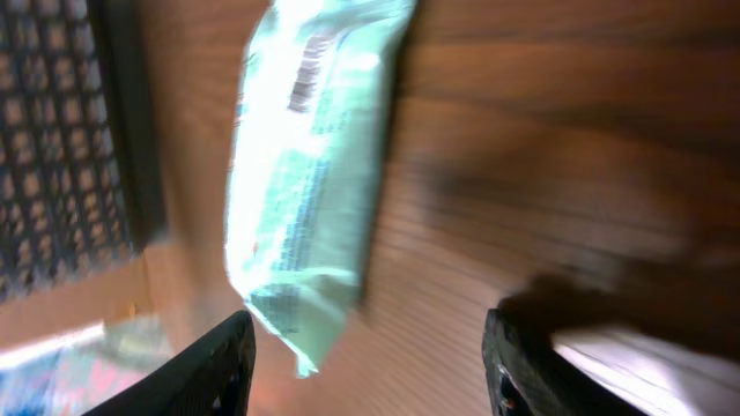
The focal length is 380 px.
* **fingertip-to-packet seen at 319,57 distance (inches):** 3.1
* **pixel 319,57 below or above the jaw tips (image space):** above
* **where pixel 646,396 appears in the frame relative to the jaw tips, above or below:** below
